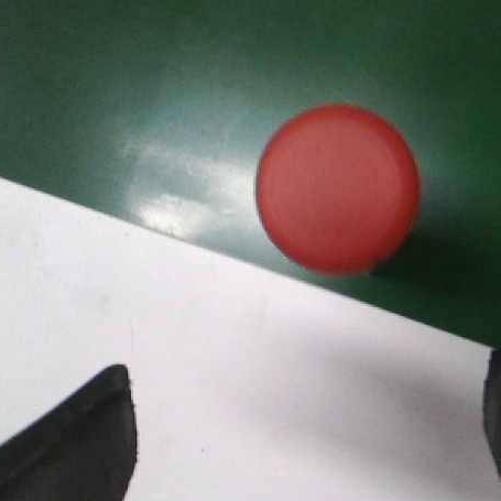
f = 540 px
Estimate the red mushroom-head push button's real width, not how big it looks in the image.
roughly 2.7 centimeters
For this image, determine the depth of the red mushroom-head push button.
Maybe 8.7 centimeters.
